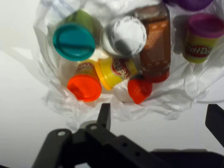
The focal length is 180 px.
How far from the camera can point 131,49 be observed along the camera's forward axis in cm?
19.8

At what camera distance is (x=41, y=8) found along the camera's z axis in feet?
0.690

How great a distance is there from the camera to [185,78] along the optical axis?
31.2 centimetres

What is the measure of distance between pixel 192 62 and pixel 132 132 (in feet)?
0.839

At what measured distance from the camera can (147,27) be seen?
0.213 meters

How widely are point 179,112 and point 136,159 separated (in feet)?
1.122

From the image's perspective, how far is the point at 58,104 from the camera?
0.259 meters

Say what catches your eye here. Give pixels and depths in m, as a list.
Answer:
- brown bottle (155,47): 0.228 m
- yellow tub (116,72): 0.267 m
- orange-lidded tub (85,87): 0.273 m
- white-capped bottle (128,36): 0.190 m
- purple-pink lid (206,26): 0.226 m
- teal-lidded tub (74,42): 0.227 m

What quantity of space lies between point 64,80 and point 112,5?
0.120 meters

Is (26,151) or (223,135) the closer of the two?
(223,135)

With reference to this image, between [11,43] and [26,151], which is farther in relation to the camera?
[26,151]

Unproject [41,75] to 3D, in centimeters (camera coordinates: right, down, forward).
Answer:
(-12.6, -1.5, 33.5)

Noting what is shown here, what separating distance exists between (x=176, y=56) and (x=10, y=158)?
1.826ft

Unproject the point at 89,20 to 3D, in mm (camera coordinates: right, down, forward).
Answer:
(-29, -84, 241)

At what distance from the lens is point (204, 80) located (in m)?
0.303

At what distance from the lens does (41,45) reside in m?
0.228

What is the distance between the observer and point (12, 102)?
1.269 feet

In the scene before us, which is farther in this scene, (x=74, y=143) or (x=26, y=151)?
(x=26, y=151)
